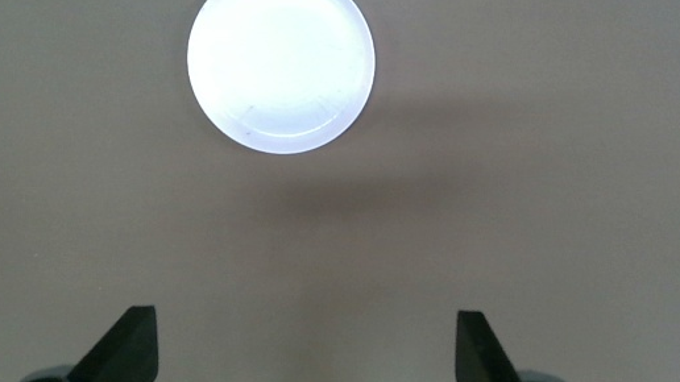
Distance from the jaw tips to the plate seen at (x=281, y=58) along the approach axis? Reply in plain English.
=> The approach-axis offset between the TCP and the plate seen at (x=281, y=58) is 0.367 meters.
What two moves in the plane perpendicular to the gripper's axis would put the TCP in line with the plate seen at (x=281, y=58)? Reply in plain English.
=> Aligning the claw with the plate seen at (x=281, y=58) in the gripper's own frame takes 0.050 meters to the left and 0.097 meters up.
